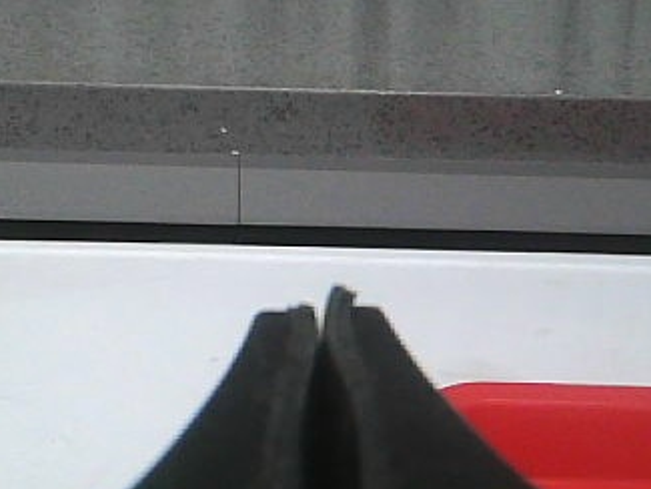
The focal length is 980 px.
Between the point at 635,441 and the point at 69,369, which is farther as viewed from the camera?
the point at 69,369

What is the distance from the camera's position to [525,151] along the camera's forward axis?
0.54m

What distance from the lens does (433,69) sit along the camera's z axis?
0.57 meters

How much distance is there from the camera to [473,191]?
1.864 feet

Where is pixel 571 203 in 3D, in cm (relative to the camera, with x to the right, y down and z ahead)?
(14.3, -2.4, 57.1)

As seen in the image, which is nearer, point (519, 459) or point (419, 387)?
point (419, 387)

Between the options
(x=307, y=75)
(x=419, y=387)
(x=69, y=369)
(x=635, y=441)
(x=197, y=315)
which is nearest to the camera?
(x=419, y=387)

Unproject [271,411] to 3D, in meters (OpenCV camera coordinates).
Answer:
(-0.005, 0.016, 0.096)

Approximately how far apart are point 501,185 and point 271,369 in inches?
18.56

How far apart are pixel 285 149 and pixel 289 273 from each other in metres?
0.07

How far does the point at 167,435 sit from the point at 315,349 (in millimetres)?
321

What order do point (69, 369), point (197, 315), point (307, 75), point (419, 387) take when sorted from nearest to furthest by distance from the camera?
point (419, 387), point (69, 369), point (197, 315), point (307, 75)

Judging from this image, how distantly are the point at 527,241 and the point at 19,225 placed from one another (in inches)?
11.88

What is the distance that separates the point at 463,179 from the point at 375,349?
18.11 inches

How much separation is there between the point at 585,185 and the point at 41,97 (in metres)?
0.31

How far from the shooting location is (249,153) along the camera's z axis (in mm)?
549

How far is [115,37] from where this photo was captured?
0.62 metres

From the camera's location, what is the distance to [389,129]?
53.9 cm

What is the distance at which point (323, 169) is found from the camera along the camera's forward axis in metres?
0.56

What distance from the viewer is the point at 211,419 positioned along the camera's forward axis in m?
0.09

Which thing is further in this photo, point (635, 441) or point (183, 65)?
point (183, 65)

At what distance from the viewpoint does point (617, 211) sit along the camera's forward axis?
57.3cm

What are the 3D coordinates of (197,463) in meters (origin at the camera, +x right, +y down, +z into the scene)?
(-0.011, 0.018, 0.086)
